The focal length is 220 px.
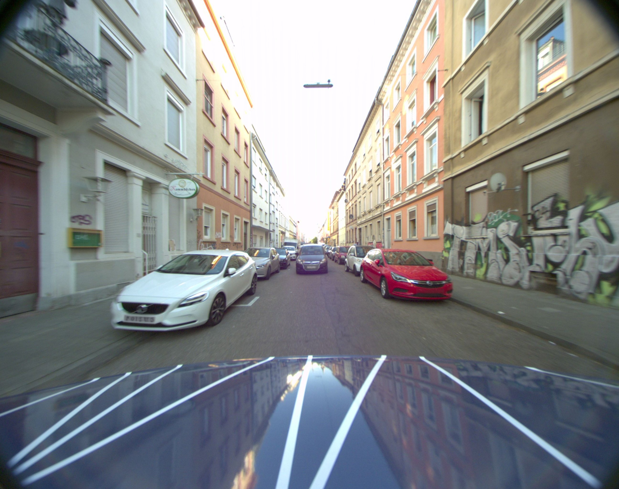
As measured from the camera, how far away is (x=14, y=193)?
437cm

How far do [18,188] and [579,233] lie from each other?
12.3 meters

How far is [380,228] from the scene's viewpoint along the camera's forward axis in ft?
65.3

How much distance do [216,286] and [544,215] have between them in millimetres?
8695

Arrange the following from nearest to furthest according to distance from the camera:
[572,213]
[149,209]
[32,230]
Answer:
[32,230]
[572,213]
[149,209]

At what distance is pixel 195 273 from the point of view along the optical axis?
230 inches

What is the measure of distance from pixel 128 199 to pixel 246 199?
12.5 meters

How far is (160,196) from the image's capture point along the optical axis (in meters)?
8.10

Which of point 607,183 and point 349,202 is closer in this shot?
point 607,183

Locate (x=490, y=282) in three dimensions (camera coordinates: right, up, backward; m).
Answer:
(6.26, -1.25, -7.59)

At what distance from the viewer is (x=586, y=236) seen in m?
4.94

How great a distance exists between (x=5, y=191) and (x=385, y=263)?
347 inches

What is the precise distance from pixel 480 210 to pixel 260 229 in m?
17.8

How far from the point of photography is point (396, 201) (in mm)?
16195

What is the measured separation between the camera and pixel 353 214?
3281cm

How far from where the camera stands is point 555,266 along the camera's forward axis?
5547 mm

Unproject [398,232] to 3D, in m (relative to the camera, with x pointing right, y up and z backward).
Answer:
(6.57, 1.07, -16.26)

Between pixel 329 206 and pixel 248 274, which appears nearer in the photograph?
pixel 248 274

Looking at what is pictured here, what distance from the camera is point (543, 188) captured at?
603 centimetres

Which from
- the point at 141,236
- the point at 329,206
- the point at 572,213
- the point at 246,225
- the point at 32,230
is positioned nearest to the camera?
the point at 32,230

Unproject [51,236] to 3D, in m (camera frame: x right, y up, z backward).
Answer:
(-5.64, 0.24, -4.73)

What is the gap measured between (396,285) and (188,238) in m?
8.95

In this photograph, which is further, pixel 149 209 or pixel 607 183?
pixel 149 209
